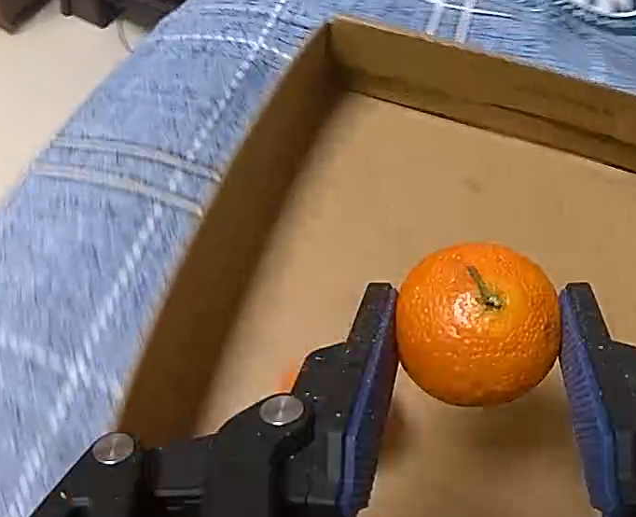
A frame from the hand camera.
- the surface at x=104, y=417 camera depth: 17 cm
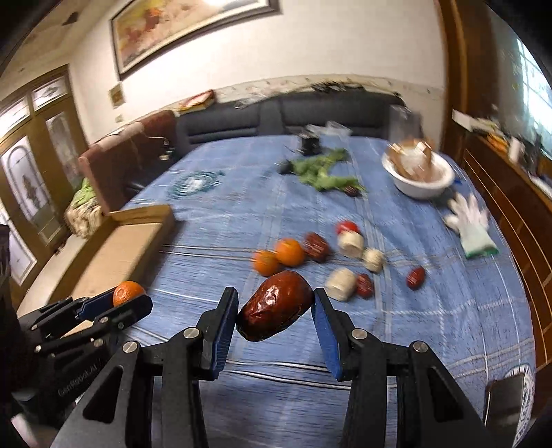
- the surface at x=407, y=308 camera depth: 20 cm
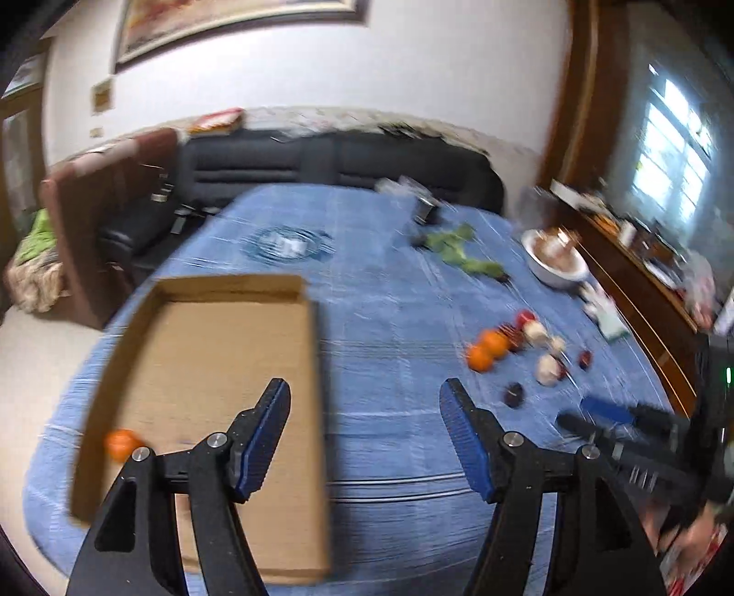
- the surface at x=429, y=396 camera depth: 27 cm
